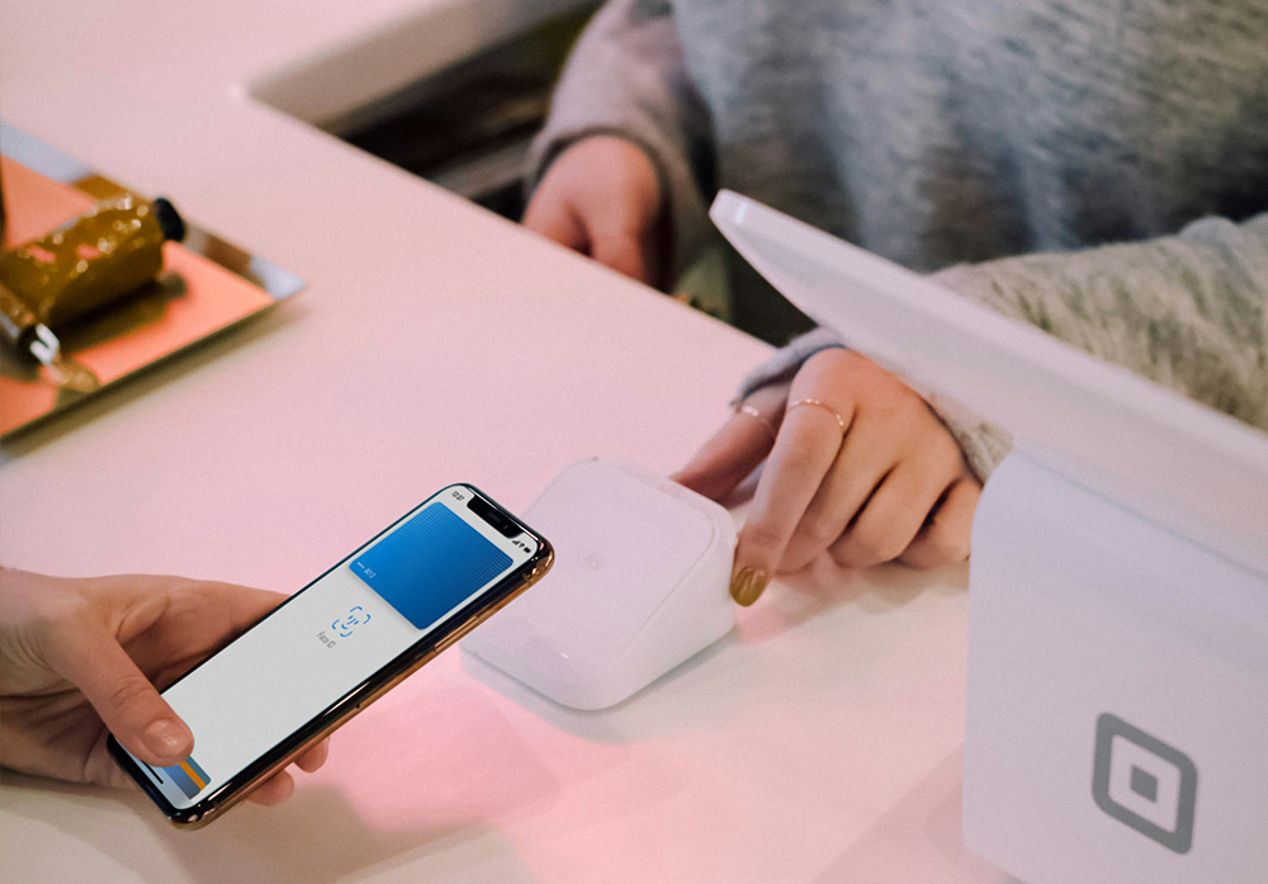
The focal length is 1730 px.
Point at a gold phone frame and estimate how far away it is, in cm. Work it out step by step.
Pixel: (365, 688)
Edges: (168, 813), (540, 535)
Apparent size = √((540 - 168)² + (813 - 535)²) = 464 px
Real size ≈ 13.6 cm
Depth = focal length · real size / apparent size = 1730 · 13.6 / 464 = 50.7 cm
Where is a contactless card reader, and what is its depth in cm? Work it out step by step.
Pixel: (614, 586)
Edges: (528, 685), (698, 495)
Apparent size = √((698 - 528)² + (685 - 495)²) = 255 px
Real size ≈ 8.2 cm
Depth = focal length · real size / apparent size = 1730 · 8.2 / 255 = 55.6 cm
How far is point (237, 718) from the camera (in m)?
0.511
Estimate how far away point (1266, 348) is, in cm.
64.6
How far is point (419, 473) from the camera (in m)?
0.641
